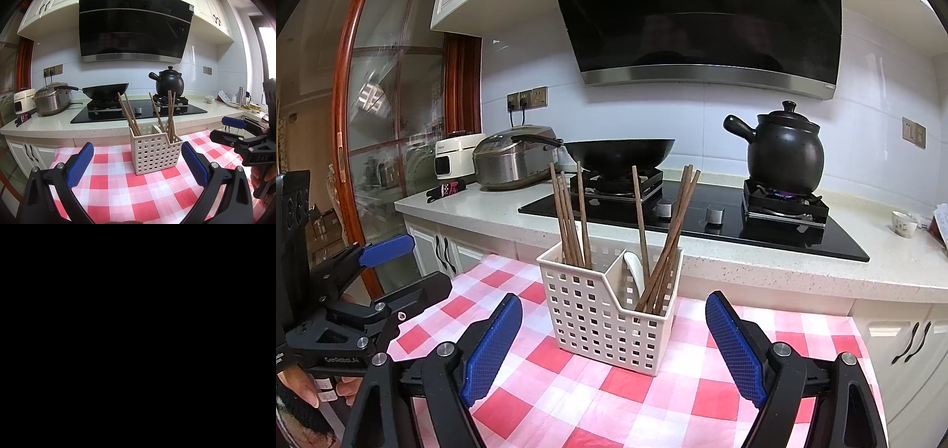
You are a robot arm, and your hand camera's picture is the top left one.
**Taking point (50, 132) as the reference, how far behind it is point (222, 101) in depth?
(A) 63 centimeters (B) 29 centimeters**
(A) 63 centimeters

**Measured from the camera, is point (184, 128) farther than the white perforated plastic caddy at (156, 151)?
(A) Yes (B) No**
(A) Yes

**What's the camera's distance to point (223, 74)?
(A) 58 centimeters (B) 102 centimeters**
(B) 102 centimeters

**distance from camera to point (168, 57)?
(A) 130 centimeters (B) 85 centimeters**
(B) 85 centimeters

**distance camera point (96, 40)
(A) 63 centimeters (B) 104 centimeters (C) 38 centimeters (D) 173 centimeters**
(A) 63 centimeters

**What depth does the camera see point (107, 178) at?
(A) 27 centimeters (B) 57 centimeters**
(A) 27 centimeters

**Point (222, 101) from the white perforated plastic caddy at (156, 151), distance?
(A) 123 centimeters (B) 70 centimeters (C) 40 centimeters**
(A) 123 centimeters

